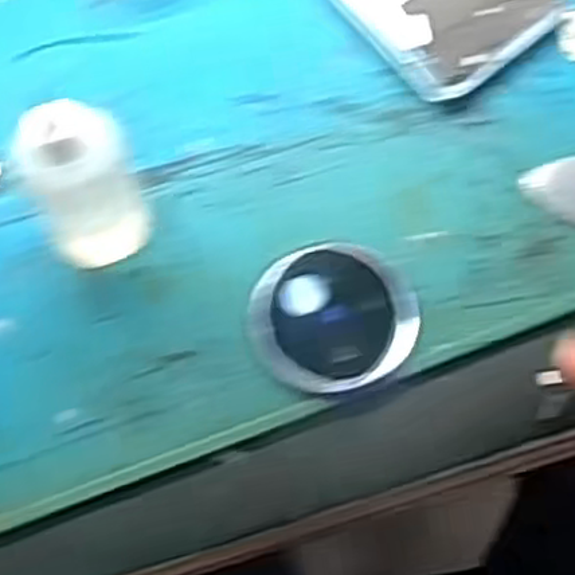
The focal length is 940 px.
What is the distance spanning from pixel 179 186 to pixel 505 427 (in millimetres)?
153

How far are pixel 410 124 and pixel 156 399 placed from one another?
0.14m

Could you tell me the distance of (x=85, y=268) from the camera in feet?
1.16

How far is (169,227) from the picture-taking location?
359 millimetres

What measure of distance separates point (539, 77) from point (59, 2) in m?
0.20

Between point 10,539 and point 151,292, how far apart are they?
100 mm

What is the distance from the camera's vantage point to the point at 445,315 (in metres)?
0.35

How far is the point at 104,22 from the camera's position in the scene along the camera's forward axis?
38.6 cm

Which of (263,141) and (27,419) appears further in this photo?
(263,141)

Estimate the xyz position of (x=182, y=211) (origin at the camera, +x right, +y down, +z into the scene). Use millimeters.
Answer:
(-40, -29, 361)

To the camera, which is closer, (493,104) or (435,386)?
(435,386)

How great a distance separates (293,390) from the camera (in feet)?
1.12

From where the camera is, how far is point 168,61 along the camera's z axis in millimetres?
384

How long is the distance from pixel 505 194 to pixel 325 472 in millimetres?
128

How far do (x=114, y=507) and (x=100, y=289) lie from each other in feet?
0.26

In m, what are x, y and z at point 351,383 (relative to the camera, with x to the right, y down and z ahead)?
(0.023, 0.035, 0.341)

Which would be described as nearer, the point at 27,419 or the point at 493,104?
the point at 27,419

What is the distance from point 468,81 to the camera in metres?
0.37

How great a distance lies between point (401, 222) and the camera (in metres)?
0.36

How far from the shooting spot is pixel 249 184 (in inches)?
14.37

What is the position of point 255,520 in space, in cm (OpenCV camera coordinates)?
(-1.1, 8.3, 33.1)
